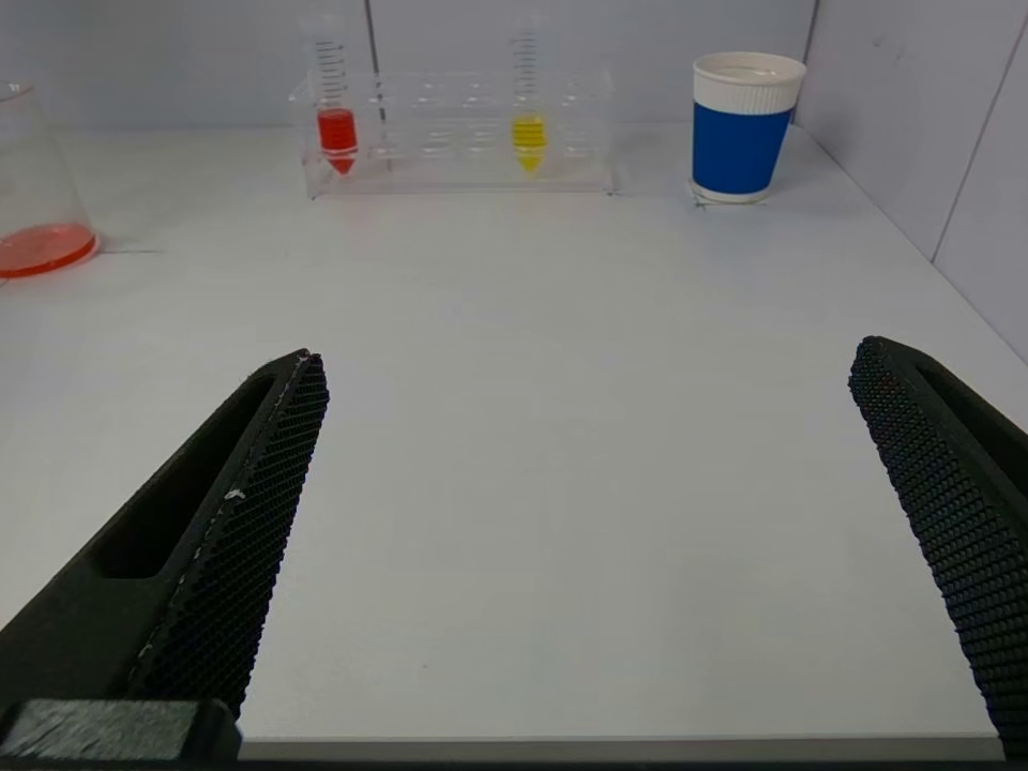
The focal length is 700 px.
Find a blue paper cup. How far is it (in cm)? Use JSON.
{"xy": [746, 84], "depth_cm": 45.5}
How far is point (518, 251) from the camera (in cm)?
45.9
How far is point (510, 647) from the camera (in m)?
0.23
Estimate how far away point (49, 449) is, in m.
0.31
